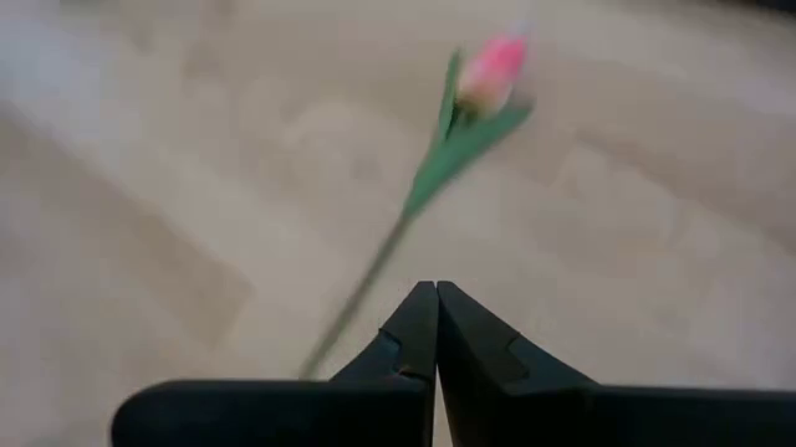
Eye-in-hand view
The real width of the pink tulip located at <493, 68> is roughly 2.9 cm.
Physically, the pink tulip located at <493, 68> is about 4.4 cm in length.
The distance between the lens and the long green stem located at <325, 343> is 23.5 cm.
